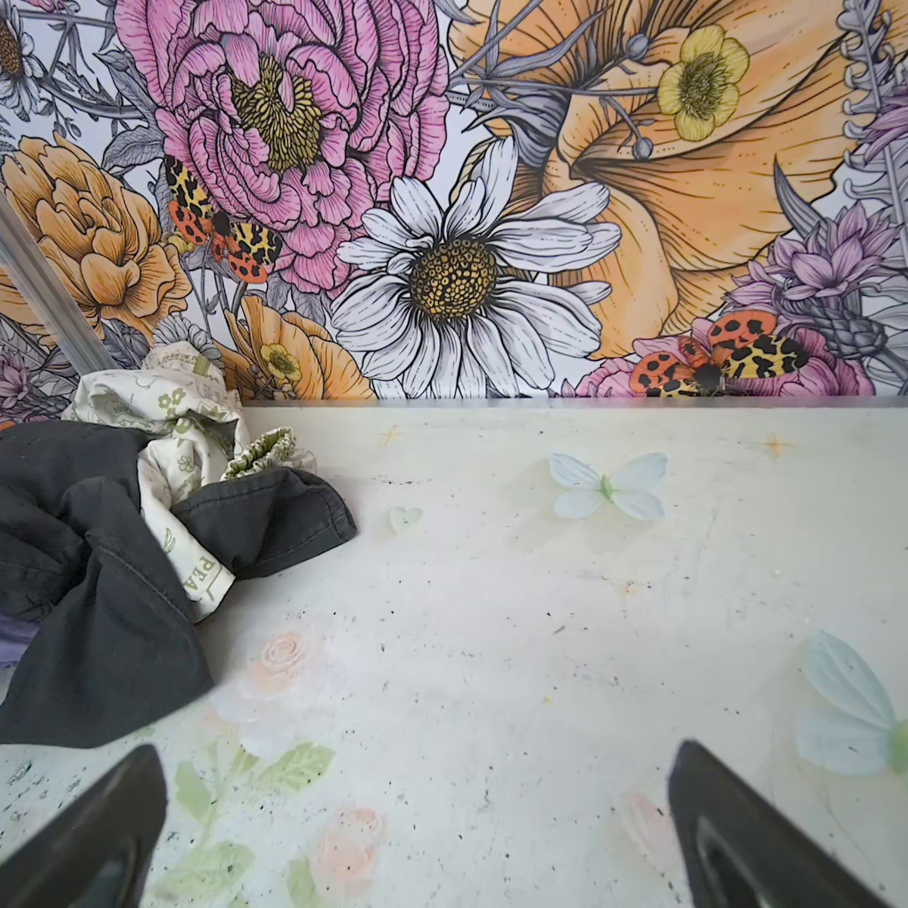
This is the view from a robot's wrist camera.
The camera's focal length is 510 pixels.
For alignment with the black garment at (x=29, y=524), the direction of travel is left.
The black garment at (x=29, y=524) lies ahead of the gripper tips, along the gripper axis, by 0.280 m.
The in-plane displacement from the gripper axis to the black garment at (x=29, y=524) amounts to 0.297 m to the left and 0.119 m down.
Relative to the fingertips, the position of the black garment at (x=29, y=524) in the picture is higher.
